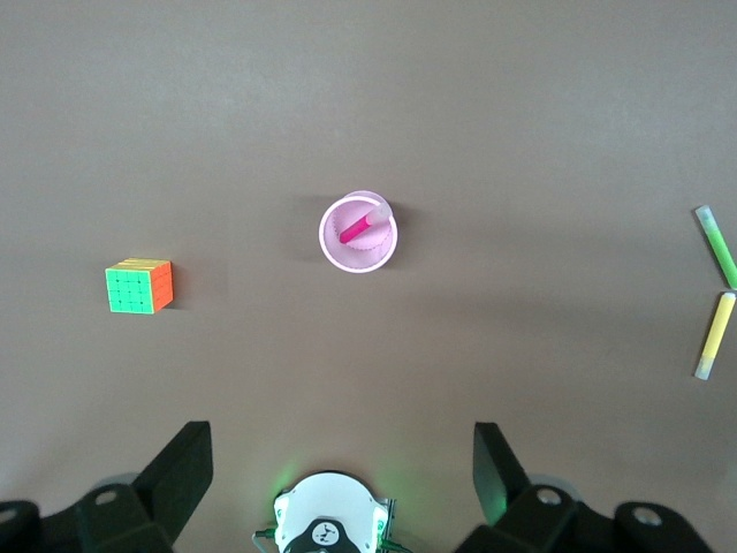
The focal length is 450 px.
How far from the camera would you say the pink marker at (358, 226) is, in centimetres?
55.4 centimetres
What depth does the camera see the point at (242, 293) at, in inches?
25.5 inches
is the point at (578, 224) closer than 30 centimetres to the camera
nope
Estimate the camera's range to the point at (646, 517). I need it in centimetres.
9.4 centimetres
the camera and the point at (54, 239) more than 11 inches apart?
yep
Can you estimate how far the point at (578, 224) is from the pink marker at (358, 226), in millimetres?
300 millimetres
